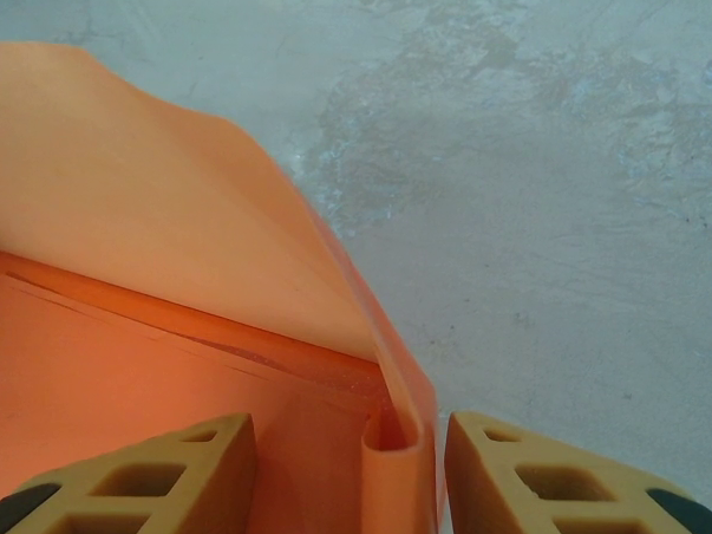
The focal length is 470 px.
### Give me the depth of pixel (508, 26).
32.5 cm

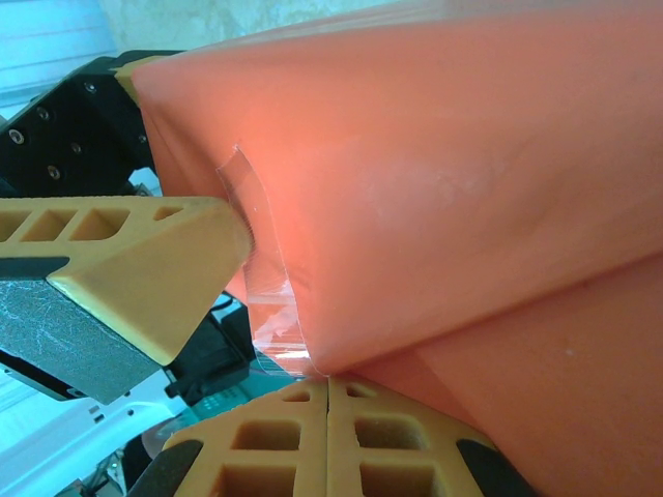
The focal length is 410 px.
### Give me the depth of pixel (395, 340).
8.2 cm

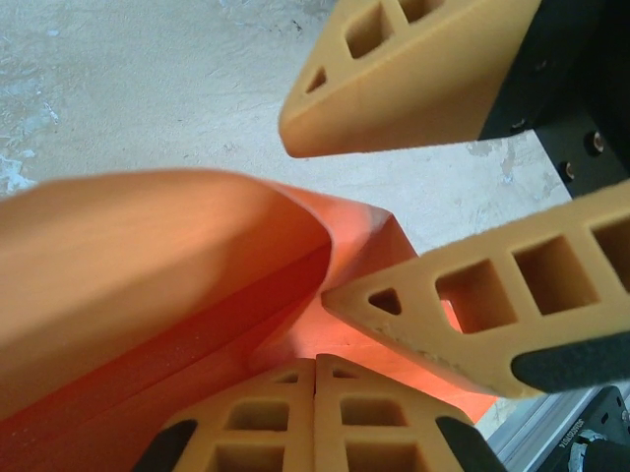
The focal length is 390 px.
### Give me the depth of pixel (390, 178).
31.6 cm

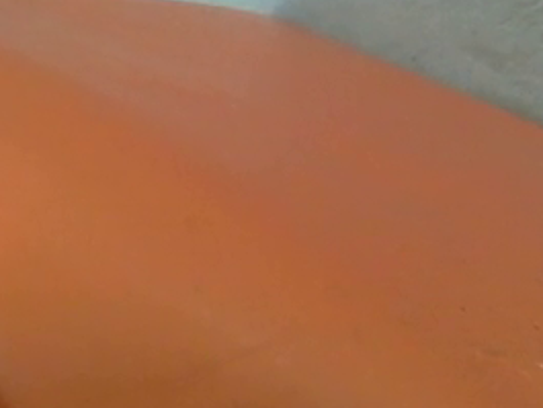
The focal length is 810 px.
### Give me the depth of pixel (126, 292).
8.5 cm

